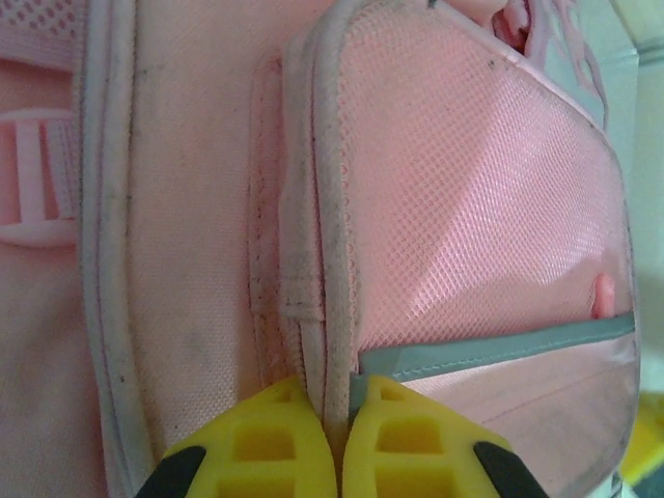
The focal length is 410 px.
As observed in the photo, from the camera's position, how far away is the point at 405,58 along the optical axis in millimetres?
98

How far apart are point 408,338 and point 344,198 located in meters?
0.042

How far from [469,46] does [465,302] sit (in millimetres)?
73

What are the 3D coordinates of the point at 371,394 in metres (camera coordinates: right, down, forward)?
(0.008, 0.029, 0.081)

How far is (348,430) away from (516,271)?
92mm

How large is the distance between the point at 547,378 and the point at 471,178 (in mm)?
93

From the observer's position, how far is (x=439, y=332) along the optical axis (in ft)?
0.364

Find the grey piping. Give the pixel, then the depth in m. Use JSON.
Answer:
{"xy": [331, 259], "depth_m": 0.079}

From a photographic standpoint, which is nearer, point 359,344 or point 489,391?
point 359,344

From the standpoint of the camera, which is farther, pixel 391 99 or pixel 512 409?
pixel 512 409

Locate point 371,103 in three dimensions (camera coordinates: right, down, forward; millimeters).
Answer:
(9, -32, 91)

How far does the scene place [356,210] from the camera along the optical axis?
0.286 ft

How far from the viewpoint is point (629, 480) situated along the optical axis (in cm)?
20.0

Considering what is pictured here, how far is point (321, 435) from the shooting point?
0.067 m

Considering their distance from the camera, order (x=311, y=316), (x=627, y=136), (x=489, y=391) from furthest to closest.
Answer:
(x=627, y=136) > (x=489, y=391) > (x=311, y=316)

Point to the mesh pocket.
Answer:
[467,206]

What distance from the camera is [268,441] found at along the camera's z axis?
71 millimetres

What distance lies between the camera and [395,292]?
9.8 centimetres

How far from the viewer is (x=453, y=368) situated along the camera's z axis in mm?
114
